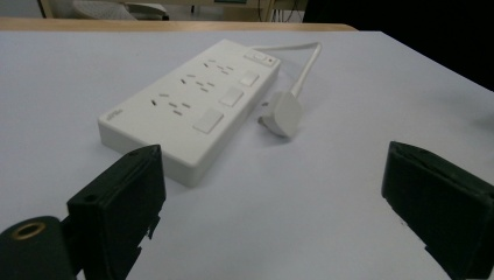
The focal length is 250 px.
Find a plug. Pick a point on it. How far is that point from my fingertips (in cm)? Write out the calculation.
Where the fingertips would meet: at (268, 156), depth ≈ 11.4 cm
Plug: at (280, 119), depth ≈ 23.1 cm
Forward = object depth - fingertip depth = 23.1 - 11.4 = 11.7 cm
Right of the fingertips ≈ 2.0 cm
Down from the fingertips ≈ -2.6 cm
Distance = sqrt(forward^2 + right^2 + down^2) = sqrt(11.7^2 + 2.0^2 + (-2.6)^2) = 12.2 cm
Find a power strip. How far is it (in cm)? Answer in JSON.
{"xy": [185, 113], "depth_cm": 21.1}
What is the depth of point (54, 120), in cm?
21.2
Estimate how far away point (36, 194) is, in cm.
16.4
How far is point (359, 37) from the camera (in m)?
0.551
